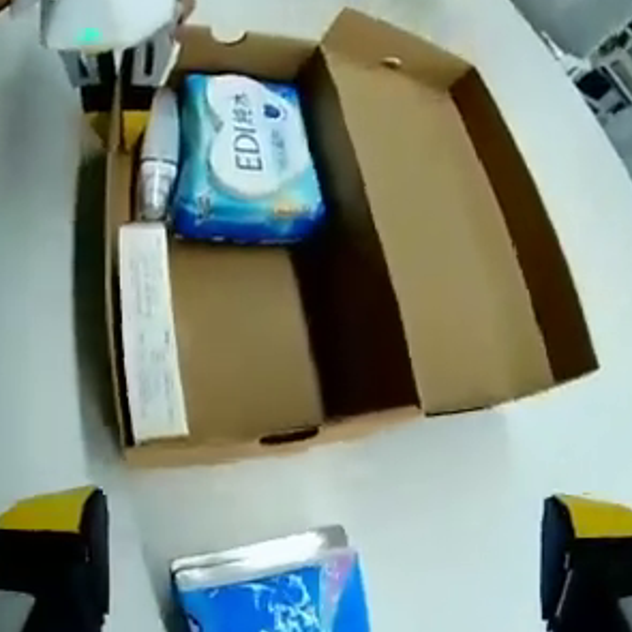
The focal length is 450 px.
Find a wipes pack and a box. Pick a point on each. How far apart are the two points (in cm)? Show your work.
Wipes pack: pixel (247, 187), depth ≈ 28.0 cm
Box: pixel (429, 301), depth ≈ 26.7 cm
Offset in the image plane ≈ 13.3 cm
Depth offset = 28.0 - 26.7 = 1.3 cm
Straight-line distance = √(offset in the image plane² + depth offset²) = √(13.3² + 1.3²) = 13.4 cm
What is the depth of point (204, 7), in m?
0.44
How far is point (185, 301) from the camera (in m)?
0.31
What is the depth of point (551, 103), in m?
0.68
